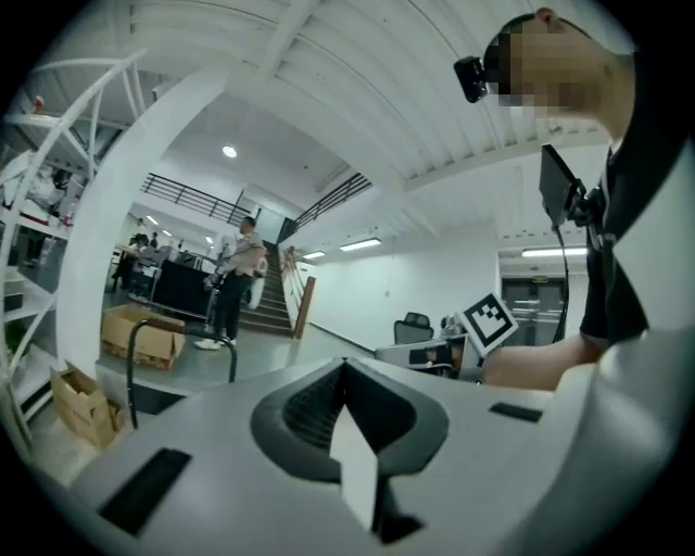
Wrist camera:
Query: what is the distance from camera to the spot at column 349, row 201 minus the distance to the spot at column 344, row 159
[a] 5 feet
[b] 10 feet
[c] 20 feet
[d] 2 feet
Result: a
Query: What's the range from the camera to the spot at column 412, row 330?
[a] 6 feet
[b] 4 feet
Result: a
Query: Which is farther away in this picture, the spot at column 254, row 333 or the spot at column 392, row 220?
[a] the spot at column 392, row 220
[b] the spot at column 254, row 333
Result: a
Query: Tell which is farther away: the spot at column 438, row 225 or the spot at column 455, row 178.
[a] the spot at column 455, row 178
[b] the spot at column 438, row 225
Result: b
